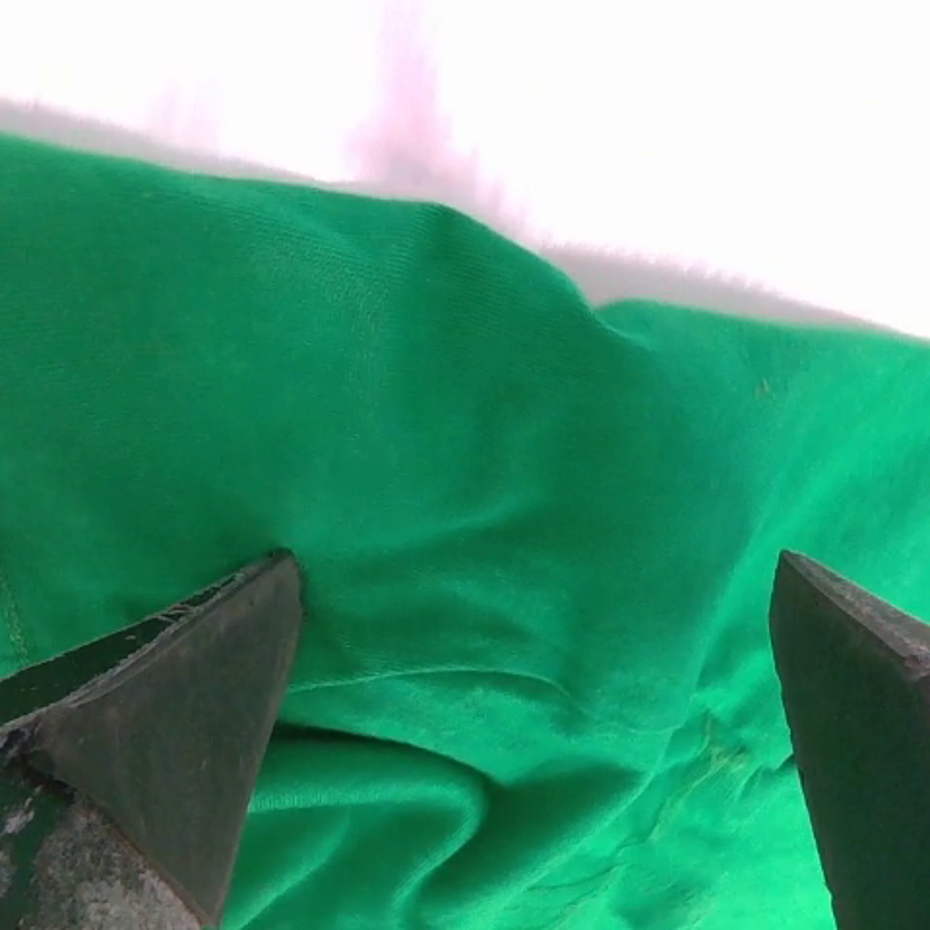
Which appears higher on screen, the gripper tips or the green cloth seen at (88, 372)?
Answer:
the green cloth seen at (88, 372)
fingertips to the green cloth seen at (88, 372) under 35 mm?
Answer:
no
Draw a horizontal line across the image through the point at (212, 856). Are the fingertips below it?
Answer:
no
